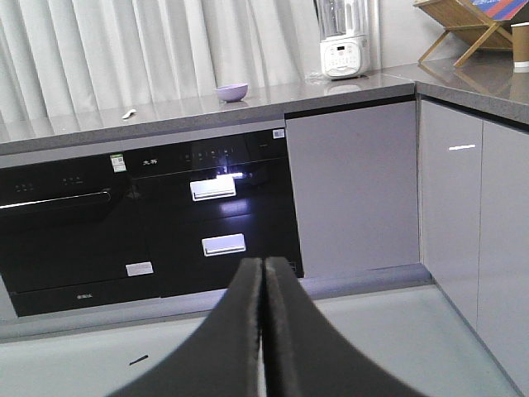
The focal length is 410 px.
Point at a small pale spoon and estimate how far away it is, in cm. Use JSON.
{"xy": [129, 115], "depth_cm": 163.7}
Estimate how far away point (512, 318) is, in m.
1.004
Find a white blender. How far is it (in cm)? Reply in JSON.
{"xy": [343, 40], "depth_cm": 170.4}
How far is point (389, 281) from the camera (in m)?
1.686
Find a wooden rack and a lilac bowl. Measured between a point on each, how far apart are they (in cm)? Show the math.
Wooden rack: at (463, 29), depth ≈ 172.6 cm
Lilac bowl: at (231, 92), depth ≈ 156.5 cm
Difference in the image plane ≈ 100.6 cm
Depth difference = 172.6 − 156.5 = 16.1 cm
Straight-line distance = √(difference in the image plane² + depth difference²) = √(100.6² + 16.1²) = 101.9 cm
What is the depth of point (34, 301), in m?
1.661
